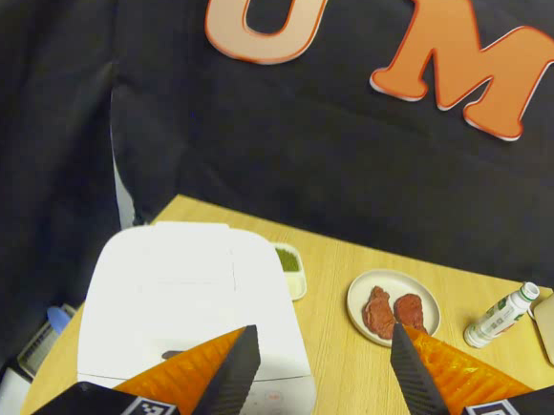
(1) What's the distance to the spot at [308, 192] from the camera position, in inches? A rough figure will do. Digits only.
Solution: 28
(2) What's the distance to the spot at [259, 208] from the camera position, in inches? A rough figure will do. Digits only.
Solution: 32
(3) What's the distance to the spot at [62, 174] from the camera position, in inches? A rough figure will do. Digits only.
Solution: 28
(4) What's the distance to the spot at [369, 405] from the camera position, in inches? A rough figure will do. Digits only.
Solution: 14
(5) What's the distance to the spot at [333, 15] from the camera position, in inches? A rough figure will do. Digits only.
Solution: 18
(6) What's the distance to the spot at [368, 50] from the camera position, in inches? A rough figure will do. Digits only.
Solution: 19
